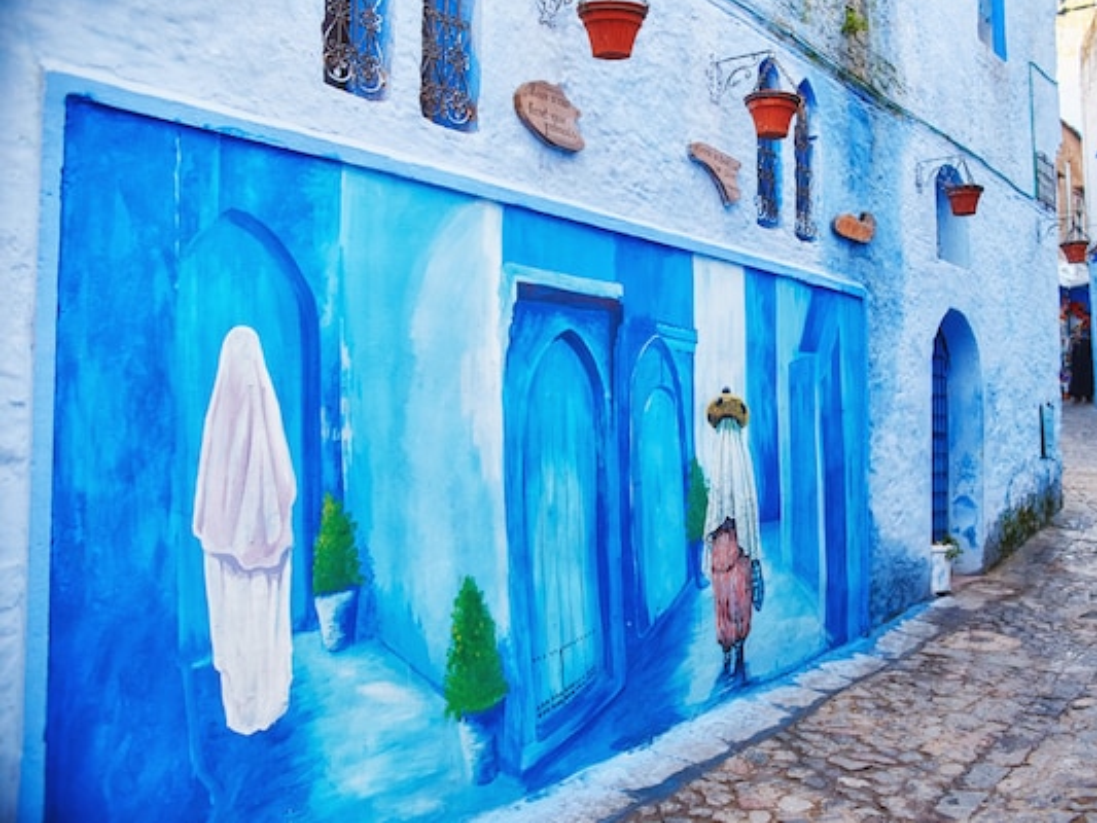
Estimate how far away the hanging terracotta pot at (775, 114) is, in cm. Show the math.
Opposite edges: (744, 100), (800, 100)
Actual size ≈ 34.2 cm
Size in the image = 800 − 744 = 56 px
Focal length ≈ 1000 px
Depth = focal length × actual size / size in the image = 1000 × 34.2 / 56 = 610.7 cm
